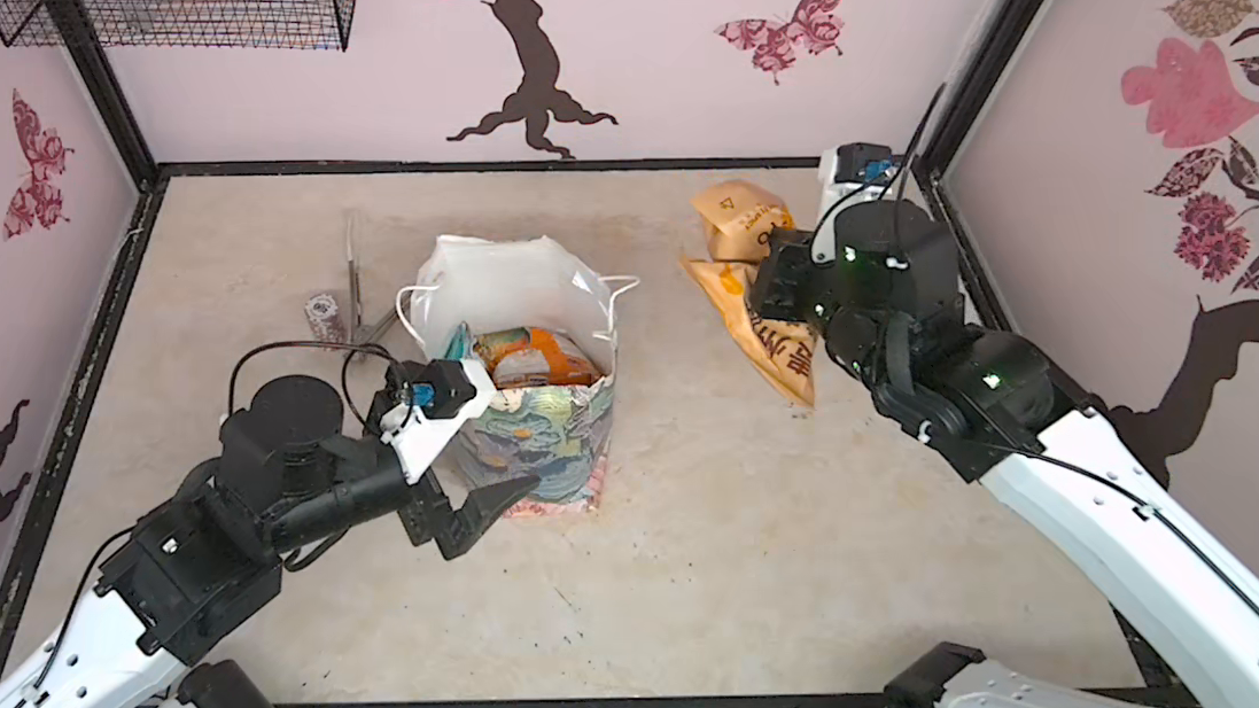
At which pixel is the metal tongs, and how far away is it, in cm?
(352, 273), 109.5 cm
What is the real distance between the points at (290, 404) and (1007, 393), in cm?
42.9
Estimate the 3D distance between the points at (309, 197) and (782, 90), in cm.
69.9
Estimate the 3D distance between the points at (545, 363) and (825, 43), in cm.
61.6
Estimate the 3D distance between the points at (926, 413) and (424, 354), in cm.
41.5
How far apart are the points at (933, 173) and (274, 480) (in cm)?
112.7
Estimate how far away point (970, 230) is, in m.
1.210
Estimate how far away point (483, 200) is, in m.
1.219
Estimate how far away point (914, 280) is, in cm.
50.1
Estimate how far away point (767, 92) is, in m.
1.192
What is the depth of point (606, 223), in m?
1.180
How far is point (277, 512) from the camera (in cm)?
51.1
